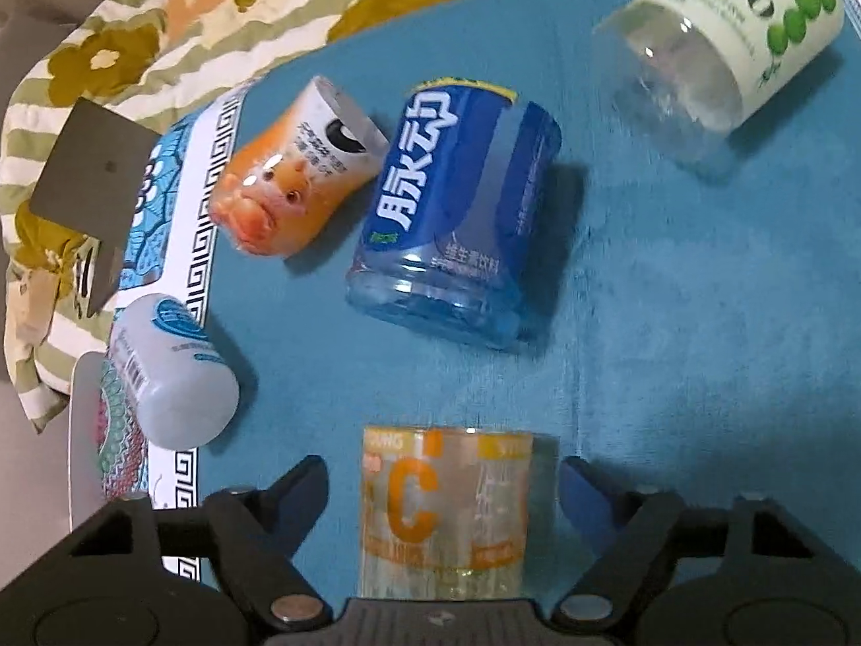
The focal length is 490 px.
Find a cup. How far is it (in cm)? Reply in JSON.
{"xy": [446, 514], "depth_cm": 13.2}
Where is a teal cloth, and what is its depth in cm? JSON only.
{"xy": [730, 339], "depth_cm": 15.7}
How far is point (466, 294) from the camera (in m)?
0.152
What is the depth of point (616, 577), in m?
0.063
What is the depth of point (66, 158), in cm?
54.8
